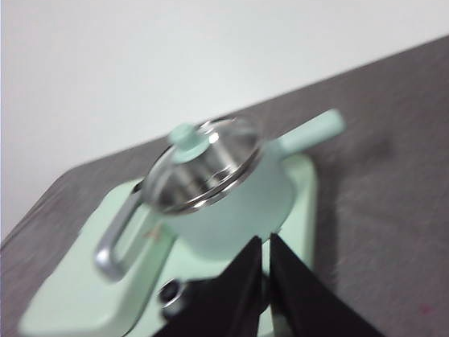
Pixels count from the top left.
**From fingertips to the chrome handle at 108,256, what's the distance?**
0.330 m

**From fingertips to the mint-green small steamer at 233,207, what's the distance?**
0.240 m

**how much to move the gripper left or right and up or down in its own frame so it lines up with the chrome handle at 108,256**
left: 0.170 m, down: 0.168 m

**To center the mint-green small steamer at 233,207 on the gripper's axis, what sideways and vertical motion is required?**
left: 0.031 m, down: 0.102 m

